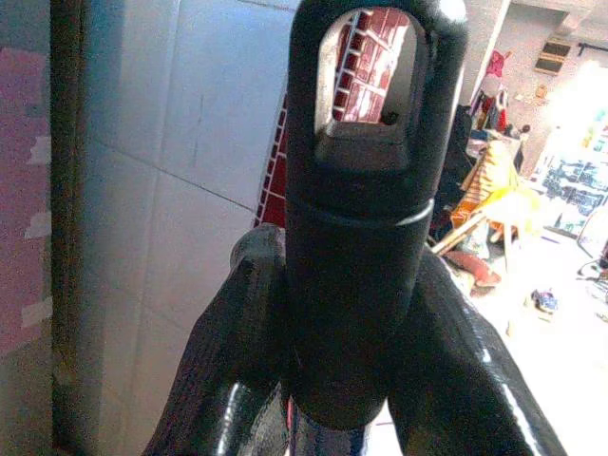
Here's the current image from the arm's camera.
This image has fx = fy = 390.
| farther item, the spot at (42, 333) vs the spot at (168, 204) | the spot at (42, 333) |
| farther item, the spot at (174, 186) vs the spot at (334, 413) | the spot at (174, 186) |
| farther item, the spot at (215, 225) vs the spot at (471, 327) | the spot at (215, 225) |
